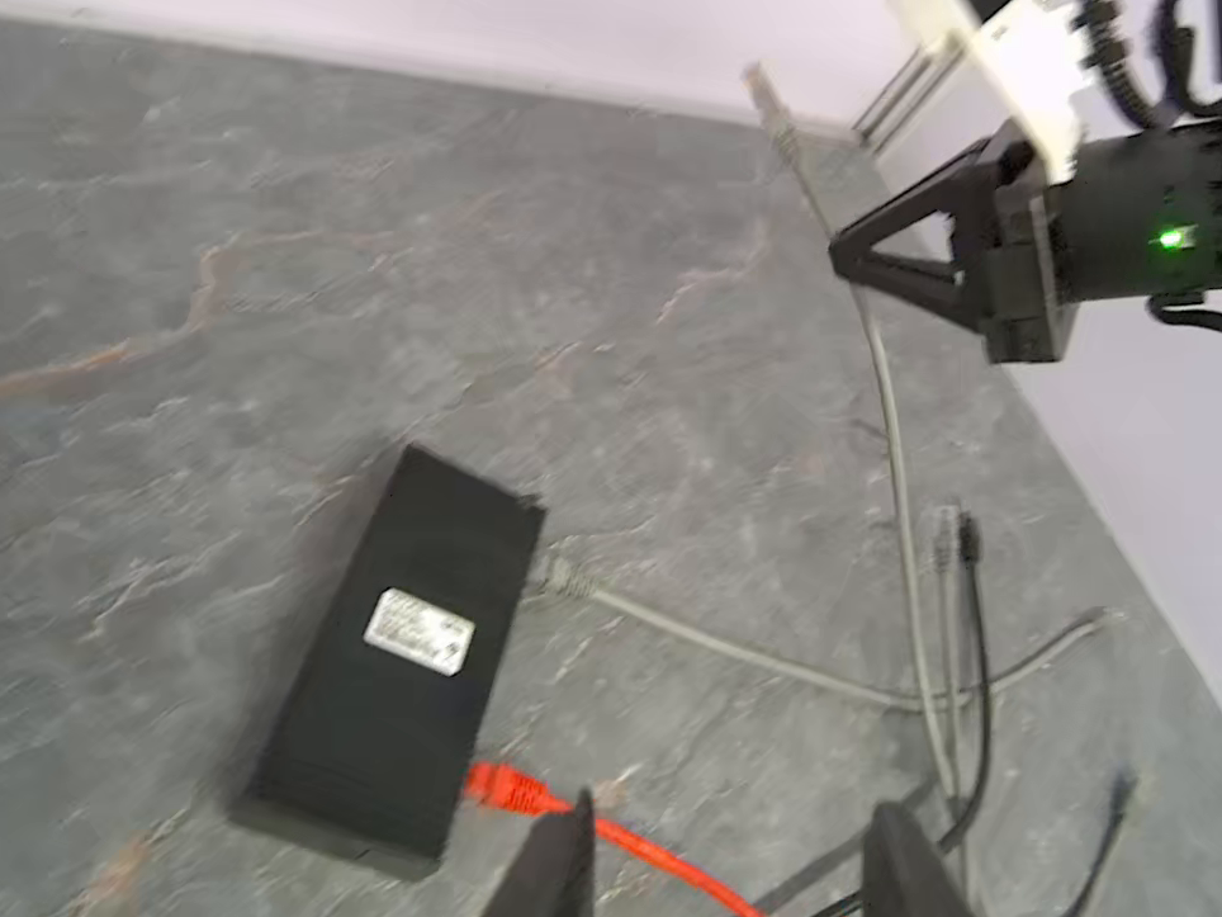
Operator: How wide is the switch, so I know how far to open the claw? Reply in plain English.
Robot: The switch: about 68 millimetres.
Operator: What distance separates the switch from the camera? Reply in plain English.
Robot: About 315 millimetres from the camera.
